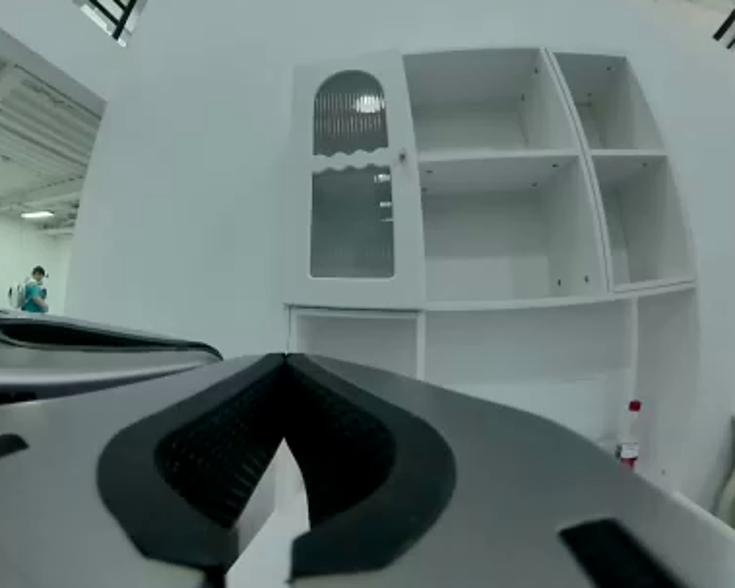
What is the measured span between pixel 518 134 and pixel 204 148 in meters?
1.123

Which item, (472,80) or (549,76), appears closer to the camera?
(549,76)

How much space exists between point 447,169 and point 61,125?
2704mm

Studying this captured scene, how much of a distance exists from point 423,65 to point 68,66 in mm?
1725

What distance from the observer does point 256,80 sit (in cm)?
90.2

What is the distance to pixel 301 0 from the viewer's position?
35.44 inches

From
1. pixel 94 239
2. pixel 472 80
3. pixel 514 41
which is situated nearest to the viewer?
pixel 472 80

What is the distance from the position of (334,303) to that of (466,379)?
0.474 meters

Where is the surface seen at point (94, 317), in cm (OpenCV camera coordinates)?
(-114.2, 17.5, 94.5)

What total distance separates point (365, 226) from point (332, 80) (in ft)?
1.320

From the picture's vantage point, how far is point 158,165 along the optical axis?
92.9 cm

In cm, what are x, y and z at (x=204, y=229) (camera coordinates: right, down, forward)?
(-56.3, -20.6, 90.0)

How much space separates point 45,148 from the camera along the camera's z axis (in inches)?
52.80

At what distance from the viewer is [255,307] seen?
34.50 inches

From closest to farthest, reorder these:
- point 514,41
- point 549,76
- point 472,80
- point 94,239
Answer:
point 549,76
point 472,80
point 514,41
point 94,239

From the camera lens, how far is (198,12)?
95.3cm

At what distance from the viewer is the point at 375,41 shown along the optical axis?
0.866 m

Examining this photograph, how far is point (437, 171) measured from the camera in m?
0.673

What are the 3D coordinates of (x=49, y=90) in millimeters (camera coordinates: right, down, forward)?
(-1993, -1203, 855)

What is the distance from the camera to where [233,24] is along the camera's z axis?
3.035ft

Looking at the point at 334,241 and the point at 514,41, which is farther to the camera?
the point at 514,41

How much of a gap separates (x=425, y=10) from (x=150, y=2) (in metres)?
1.960

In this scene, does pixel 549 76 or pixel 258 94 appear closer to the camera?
pixel 549 76
